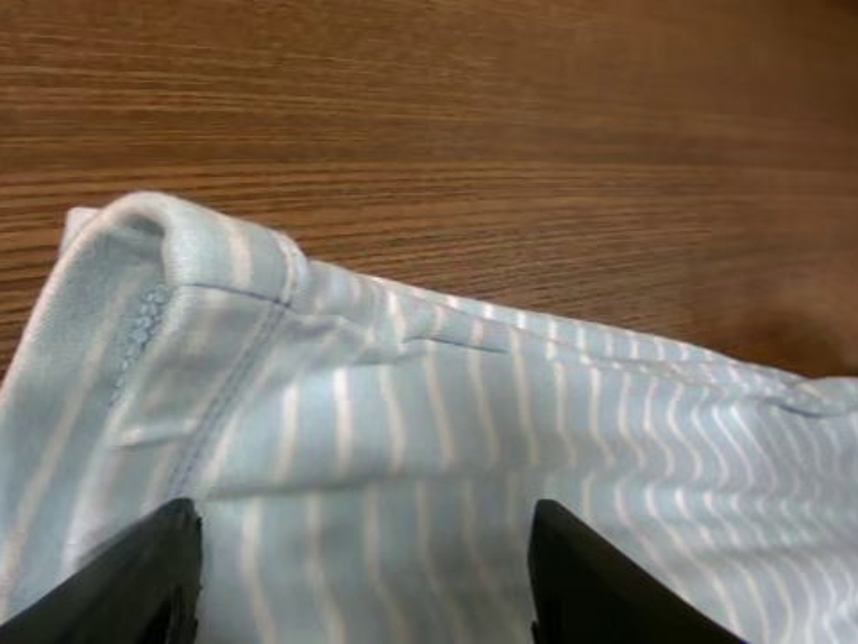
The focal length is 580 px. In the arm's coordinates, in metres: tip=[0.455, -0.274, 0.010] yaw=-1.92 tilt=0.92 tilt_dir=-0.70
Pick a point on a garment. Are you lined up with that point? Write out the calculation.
Garment: pixel (365, 410)
Spot straight below the gripper: (325, 532)
Offset right in the image ≈ 0.006 m
Offset up in the image ≈ 0.024 m
Image right, in the arm's axes = (cos(yaw), sin(yaw)) = (cos(-1.92), sin(-1.92)) = (-0.342, -0.940)
Image up, in the arm's axes = (-sin(yaw), cos(yaw)) = (0.940, -0.342)
Move = offset right × image right + offset up × image up = 0.006 × (-0.342, -0.940) + 0.024 × (0.940, -0.342) = (0.021, -0.014) m
Goal = tip + move = (0.455, -0.274) + (0.021, -0.014) = (0.476, -0.288) m
Distance to move = √(0.021² + (-0.014)²) = 0.025 m
Lined up (within 0.02 m)? 0.025 ≥ 0.02, so no
